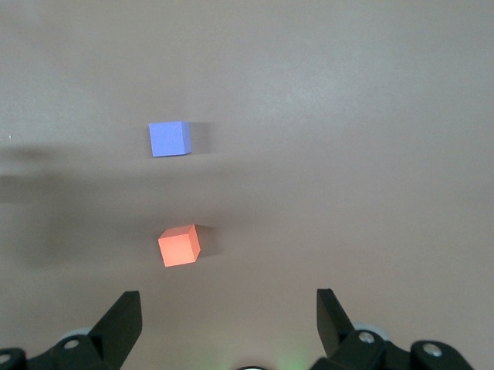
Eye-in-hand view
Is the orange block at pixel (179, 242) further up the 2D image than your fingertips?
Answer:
yes
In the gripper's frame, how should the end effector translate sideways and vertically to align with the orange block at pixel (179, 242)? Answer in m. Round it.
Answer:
0.12 m to the left, then 0.10 m down
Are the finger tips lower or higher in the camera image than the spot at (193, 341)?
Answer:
higher
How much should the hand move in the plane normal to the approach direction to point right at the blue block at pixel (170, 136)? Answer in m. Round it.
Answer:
0.12 m to the left, then 0.10 m up
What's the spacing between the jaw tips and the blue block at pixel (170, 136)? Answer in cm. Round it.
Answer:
42 cm
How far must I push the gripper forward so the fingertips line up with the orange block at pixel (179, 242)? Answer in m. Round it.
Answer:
0.41 m
